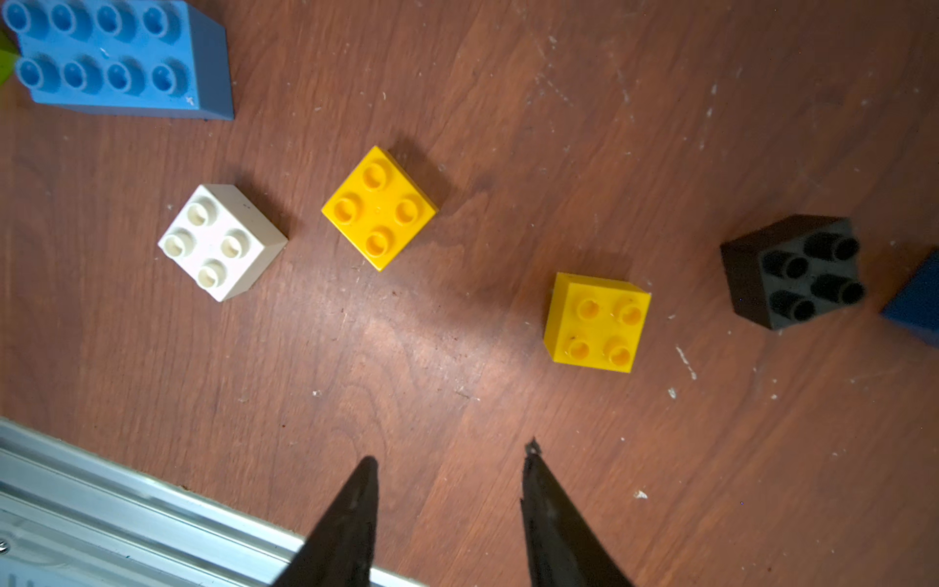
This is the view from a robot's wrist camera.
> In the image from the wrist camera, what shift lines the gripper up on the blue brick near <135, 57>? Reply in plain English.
Getting the TCP in line with the blue brick near <135, 57> takes 11.2 cm left and 10.4 cm up.
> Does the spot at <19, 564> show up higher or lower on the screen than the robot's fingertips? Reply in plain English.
The spot at <19, 564> is lower in the picture.
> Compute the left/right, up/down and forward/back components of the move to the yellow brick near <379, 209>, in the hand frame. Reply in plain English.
The fingertips will meet the yellow brick near <379, 209> after a gripper-frame move of 3.0 cm left, 5.9 cm up and 5.8 cm forward.
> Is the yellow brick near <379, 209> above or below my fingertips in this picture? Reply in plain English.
In the picture, the yellow brick near <379, 209> is above the fingertips.
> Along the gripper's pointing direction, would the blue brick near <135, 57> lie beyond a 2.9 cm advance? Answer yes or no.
yes
